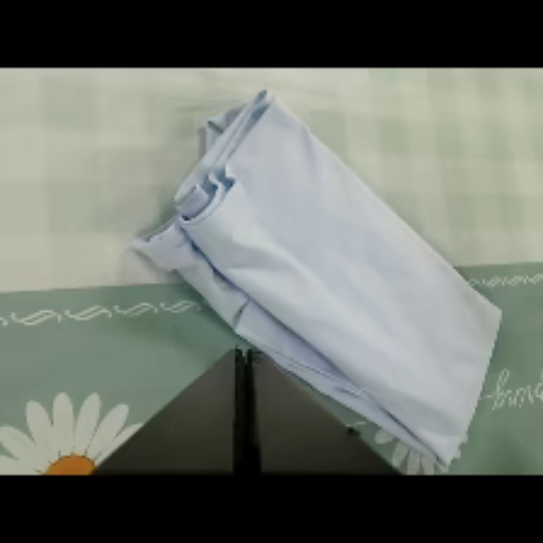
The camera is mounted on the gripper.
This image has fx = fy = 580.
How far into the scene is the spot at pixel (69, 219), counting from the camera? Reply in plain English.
The spot at pixel (69, 219) sits about 40.9 cm away.
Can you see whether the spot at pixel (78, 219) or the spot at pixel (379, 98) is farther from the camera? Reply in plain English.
The spot at pixel (379, 98) sits farther back.
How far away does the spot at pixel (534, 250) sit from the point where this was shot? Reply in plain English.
The camera is 63.4 cm from the spot at pixel (534, 250).
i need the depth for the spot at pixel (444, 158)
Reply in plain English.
Somewhere near 59.3 cm.
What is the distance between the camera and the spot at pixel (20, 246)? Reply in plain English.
The spot at pixel (20, 246) sits about 39.1 cm away.
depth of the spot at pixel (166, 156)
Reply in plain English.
That's 45.1 cm.
